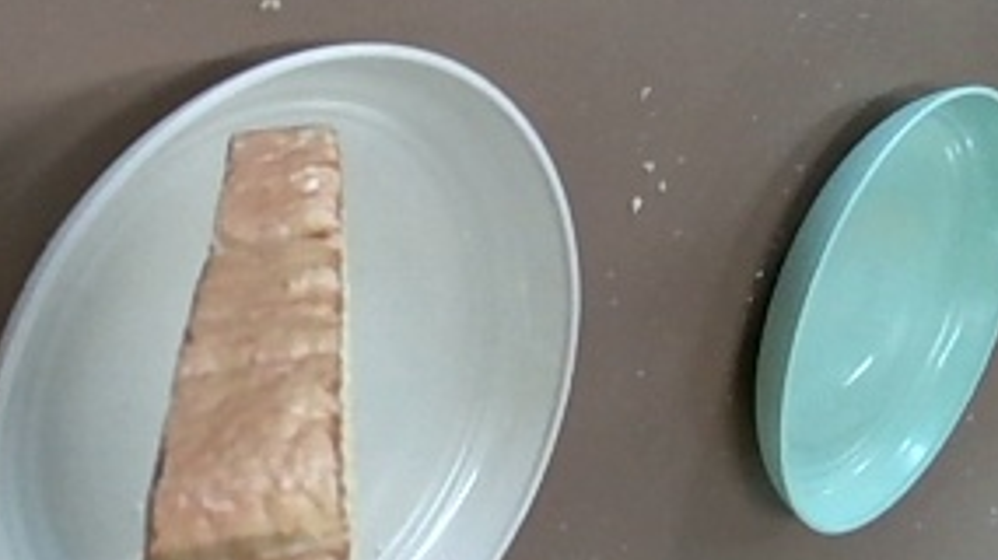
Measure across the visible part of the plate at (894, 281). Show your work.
Physical size ≈ 19.3 cm
Opposite edges: (802, 520), (976, 85)
Size in pixels = sqrt((976 - 802)^2 + (520 - 85)^2) = 469 px
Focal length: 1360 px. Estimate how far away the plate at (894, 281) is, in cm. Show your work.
Distance from the camera = focal length * physical size / size in pixels = 1360 * 19.3 / 469 = 56.0 cm
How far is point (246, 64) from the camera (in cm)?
32.9
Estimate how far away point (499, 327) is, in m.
0.406
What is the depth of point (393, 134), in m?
0.357
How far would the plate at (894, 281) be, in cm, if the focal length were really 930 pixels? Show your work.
Distance from the camera = focal length * physical size / size in pixels = 930 * 19.3 / 469 = 38.3 cm
